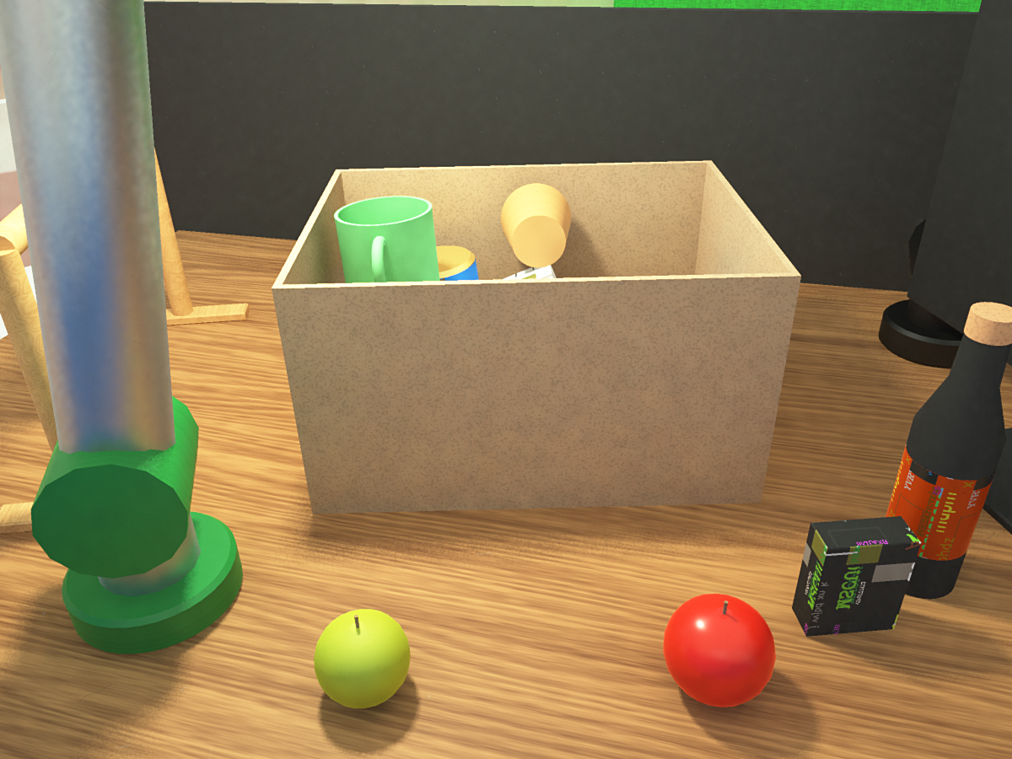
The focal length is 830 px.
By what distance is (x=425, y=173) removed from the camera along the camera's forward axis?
879 millimetres

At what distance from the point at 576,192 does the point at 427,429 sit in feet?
1.129

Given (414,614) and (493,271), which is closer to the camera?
(414,614)

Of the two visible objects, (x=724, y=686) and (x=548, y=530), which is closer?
(x=724, y=686)

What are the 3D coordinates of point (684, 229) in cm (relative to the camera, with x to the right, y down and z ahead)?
(19.7, -16.5, 91.6)

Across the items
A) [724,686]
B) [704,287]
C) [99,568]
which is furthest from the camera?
[704,287]

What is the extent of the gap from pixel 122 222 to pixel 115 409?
12.5 centimetres

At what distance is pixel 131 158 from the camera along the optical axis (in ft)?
1.546

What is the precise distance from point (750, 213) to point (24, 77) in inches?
22.18

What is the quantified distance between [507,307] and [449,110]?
1.960 ft

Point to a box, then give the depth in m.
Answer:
(854, 575), 0.579 m

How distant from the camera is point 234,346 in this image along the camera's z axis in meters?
1.011

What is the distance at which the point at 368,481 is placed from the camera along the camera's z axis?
0.721 metres

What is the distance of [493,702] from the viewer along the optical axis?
566 mm

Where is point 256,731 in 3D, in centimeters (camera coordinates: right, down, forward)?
(-16.5, 23.4, 55.0)

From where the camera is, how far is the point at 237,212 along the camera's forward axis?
131.0cm

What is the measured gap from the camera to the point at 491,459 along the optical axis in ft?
2.331

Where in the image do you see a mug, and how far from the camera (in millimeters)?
(387, 242), 730 millimeters

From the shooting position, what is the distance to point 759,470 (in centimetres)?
72.0
